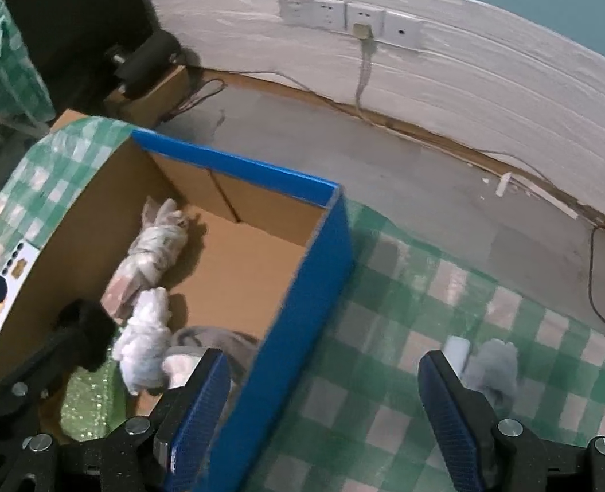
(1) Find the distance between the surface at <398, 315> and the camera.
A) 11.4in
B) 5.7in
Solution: A) 11.4in
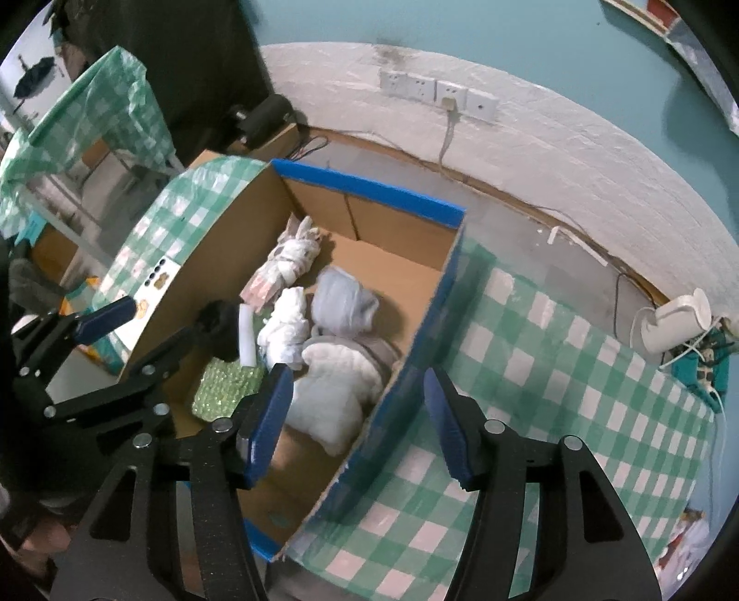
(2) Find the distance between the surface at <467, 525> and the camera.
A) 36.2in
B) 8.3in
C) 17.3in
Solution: B) 8.3in
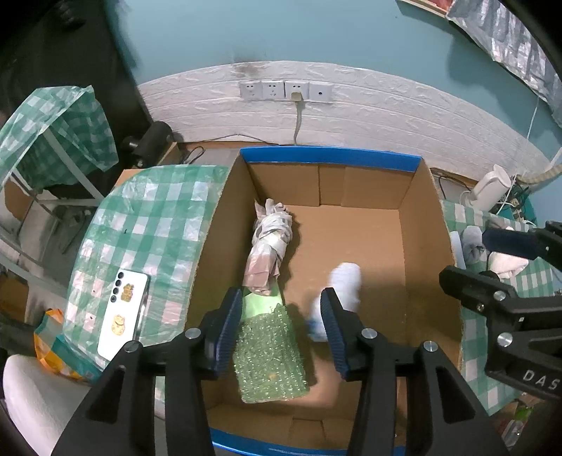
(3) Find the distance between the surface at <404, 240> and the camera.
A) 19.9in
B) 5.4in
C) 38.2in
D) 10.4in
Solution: D) 10.4in
